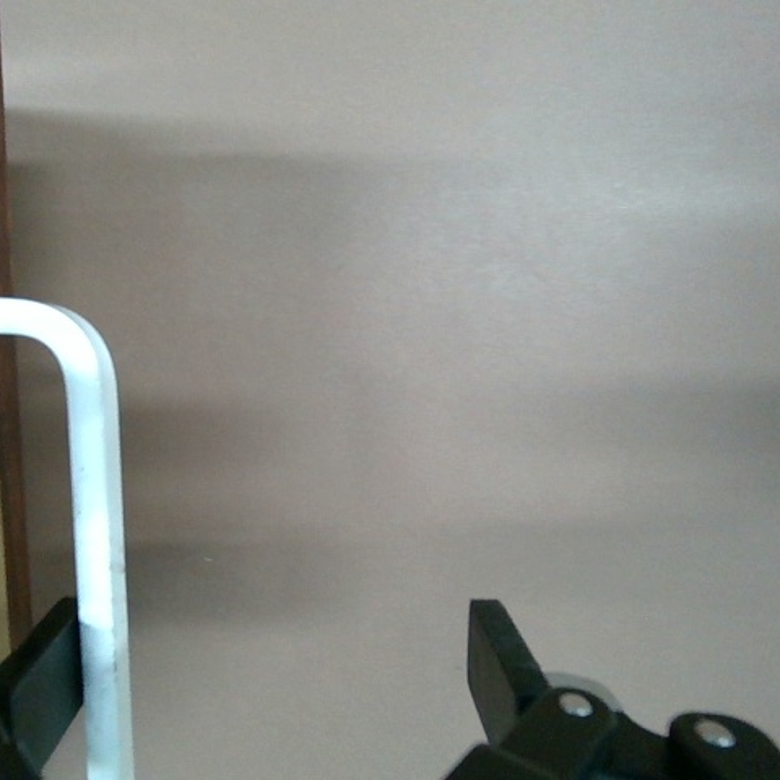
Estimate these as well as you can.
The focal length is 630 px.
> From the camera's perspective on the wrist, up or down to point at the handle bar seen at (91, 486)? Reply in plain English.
In my own camera frame, to point at the handle bar seen at (91, 486) I have to go up.
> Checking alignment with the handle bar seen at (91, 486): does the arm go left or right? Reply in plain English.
With respect to the fingers, the handle bar seen at (91, 486) is located on the left.
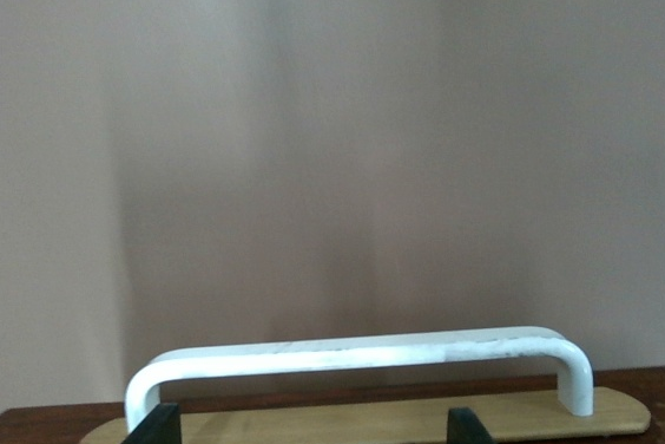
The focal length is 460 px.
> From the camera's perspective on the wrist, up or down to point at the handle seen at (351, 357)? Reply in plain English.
In my own camera frame, to point at the handle seen at (351, 357) I have to go up.
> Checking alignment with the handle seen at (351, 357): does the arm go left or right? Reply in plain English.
With respect to the fingers, the handle seen at (351, 357) is located on the right.
